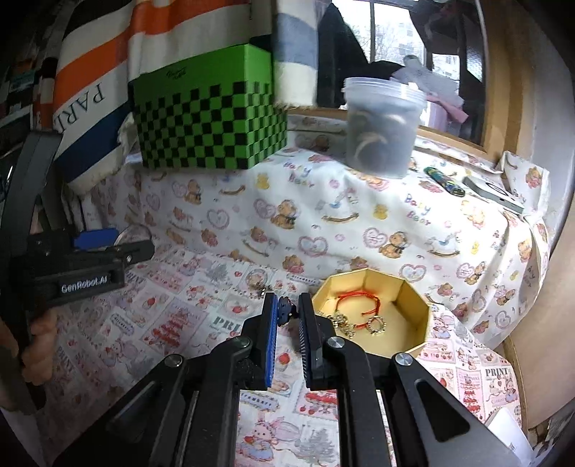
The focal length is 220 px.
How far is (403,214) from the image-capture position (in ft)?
0.679

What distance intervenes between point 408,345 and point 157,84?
40.8cm

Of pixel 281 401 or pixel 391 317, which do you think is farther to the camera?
pixel 391 317

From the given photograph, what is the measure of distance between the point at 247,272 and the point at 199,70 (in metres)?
0.256

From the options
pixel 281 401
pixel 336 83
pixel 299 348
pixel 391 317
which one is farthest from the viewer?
pixel 336 83

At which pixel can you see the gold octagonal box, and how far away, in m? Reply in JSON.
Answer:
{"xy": [406, 287], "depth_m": 0.225}

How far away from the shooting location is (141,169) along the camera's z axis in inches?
11.26

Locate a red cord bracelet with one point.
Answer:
(359,301)

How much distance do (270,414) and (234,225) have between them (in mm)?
230

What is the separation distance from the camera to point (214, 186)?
26.3 cm

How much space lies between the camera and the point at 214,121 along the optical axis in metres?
0.192

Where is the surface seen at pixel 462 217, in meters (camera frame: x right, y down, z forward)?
(0.188, -0.026, 0.181)

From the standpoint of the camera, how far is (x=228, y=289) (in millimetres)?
267

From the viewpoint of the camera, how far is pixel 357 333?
0.213m

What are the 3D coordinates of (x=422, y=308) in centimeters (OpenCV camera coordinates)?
(14.4, 7.0, 19.7)

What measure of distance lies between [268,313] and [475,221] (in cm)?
23.7

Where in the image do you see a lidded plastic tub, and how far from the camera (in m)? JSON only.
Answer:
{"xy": [380, 125], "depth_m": 0.186}

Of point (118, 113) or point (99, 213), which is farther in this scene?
point (99, 213)

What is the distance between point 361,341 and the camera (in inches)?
8.02

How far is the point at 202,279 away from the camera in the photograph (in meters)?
0.276
